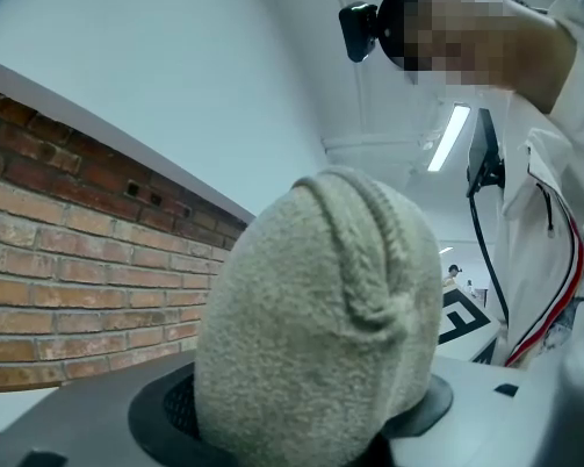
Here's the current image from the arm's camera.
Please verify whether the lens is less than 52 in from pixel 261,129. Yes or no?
Yes

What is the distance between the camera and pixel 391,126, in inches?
Looks like 62.8 in.

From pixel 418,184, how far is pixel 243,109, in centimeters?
It's about 283.1 cm.

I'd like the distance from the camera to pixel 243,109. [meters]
0.608 m, roughly.

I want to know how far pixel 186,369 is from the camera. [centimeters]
Somewhere near 6.0 cm.

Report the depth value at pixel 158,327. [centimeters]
About 40.8 cm.

